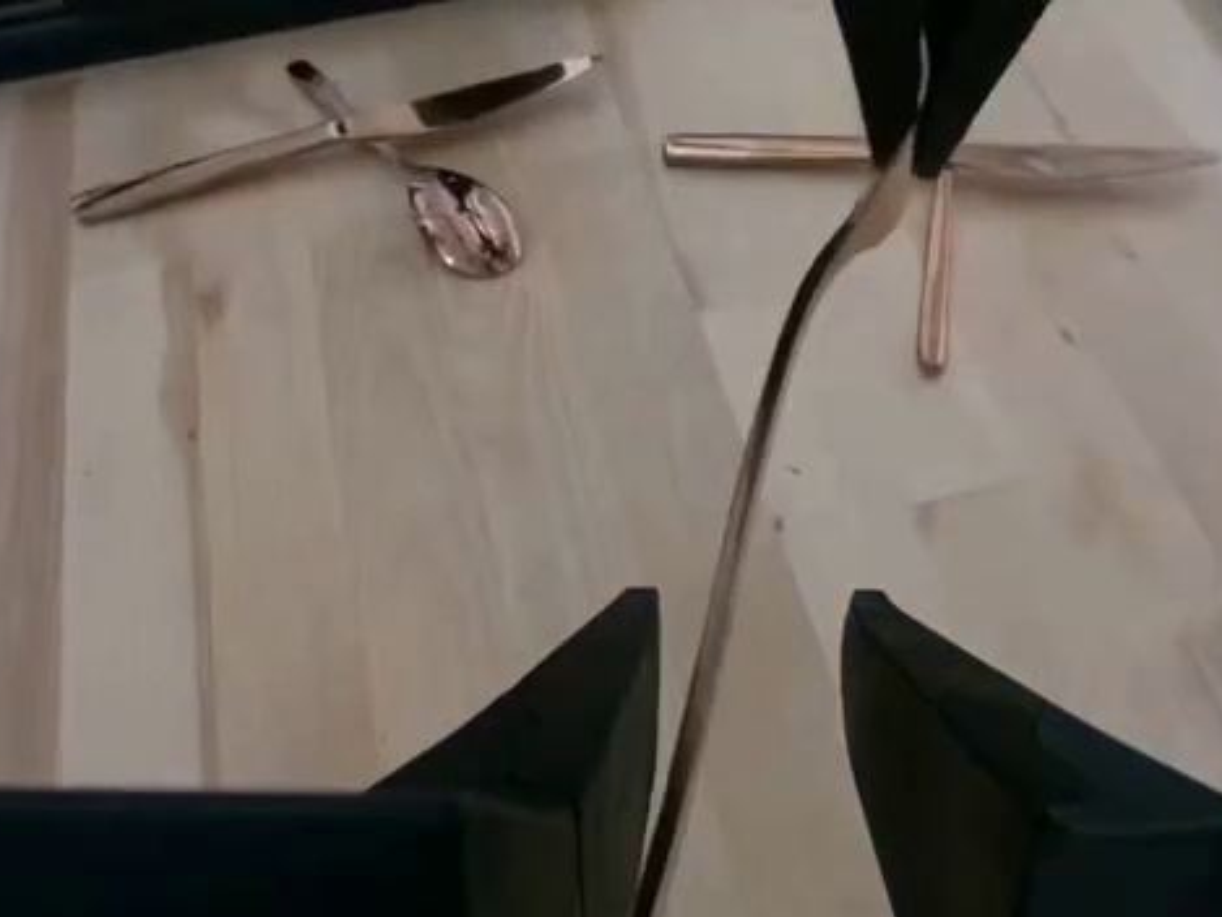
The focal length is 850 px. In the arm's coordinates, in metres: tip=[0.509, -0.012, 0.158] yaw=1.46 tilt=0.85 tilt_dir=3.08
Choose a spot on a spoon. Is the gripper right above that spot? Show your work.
Spoon: pixel (467, 222)
Where the gripper would land: (733, 790)
Error right in the image ≈ -0.100 m
Error up in the image ≈ 0.214 m
Image right, in the arm's axes = (cos(yaw), sin(yaw)) = (cos(1.46), sin(1.46)) = (0.111, 0.994)
Image up, in the arm's axes = (-sin(yaw), cos(yaw)) = (-0.994, 0.111)
Move = error right × image right + error up × image up = -0.100 × (0.111, 0.994) + 0.214 × (-0.994, 0.111) = (-0.224, -0.076) m
Goal = tip + move = (0.509, -0.012) + (-0.224, -0.076) = (0.285, -0.088) m
Length of the move = √((-0.224)² + (-0.076)²) = 0.237 m
Lined up (within 0.02 m)? 0.237 ≥ 0.02, so no
